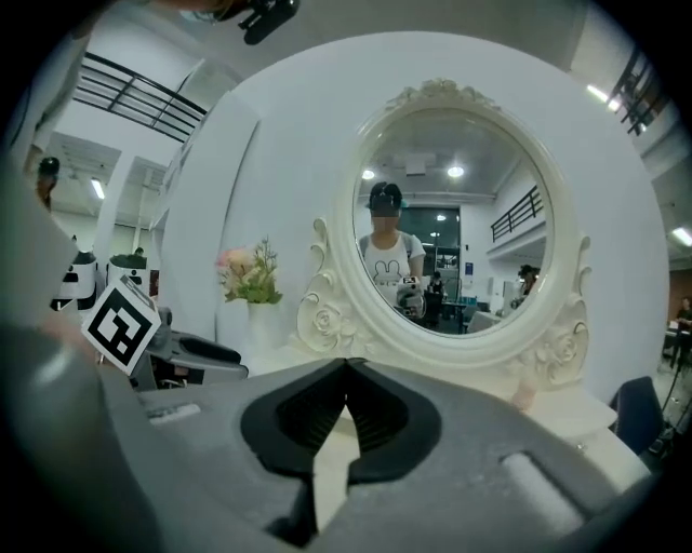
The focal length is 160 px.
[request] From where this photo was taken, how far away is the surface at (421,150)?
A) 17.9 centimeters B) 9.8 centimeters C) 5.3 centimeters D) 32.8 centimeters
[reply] D
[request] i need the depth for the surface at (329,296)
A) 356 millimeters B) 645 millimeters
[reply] A
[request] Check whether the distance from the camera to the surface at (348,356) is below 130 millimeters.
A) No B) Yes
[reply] A
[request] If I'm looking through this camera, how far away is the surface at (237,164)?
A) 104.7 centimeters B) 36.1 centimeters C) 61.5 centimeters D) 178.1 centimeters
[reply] C
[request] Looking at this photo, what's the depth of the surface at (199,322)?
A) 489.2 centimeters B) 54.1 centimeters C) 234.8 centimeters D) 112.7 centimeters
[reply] B
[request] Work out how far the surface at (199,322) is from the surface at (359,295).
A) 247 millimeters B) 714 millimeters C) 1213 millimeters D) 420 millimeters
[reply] B
